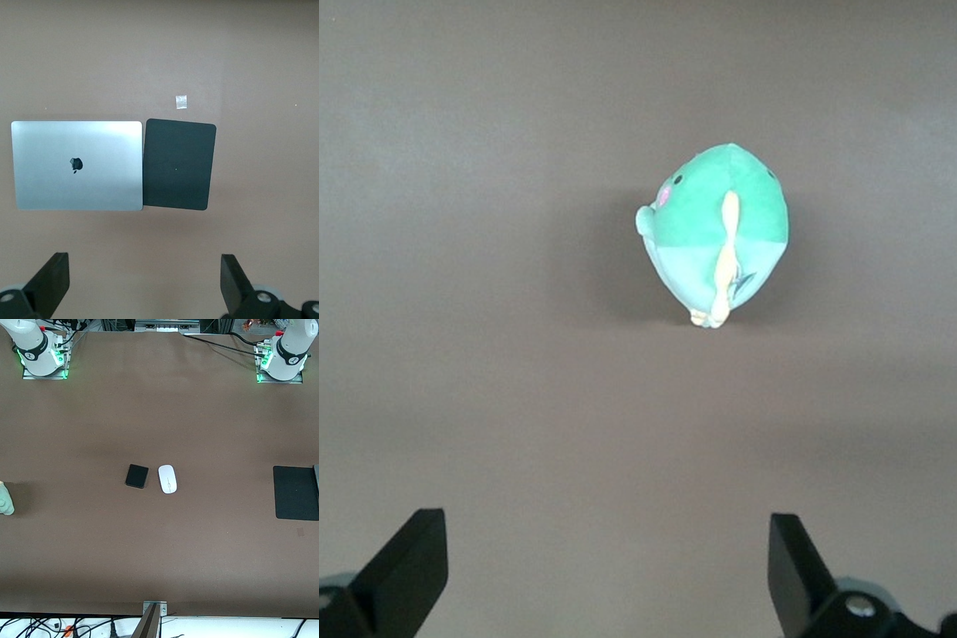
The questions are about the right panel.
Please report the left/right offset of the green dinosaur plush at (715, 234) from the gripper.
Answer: right: 60 mm
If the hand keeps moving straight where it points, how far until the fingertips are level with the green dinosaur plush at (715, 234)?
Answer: 235 mm
